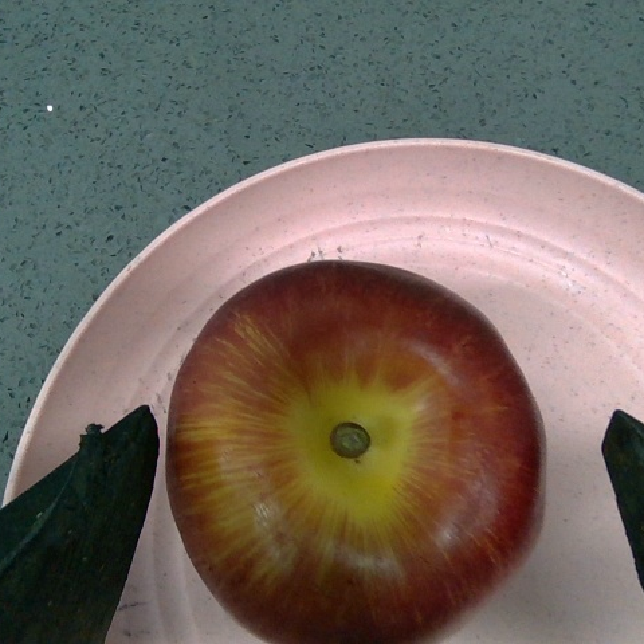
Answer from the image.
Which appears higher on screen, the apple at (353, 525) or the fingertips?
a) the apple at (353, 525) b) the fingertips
b) the fingertips
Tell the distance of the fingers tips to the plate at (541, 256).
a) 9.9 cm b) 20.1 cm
a) 9.9 cm
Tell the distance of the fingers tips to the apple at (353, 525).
2.1 cm.
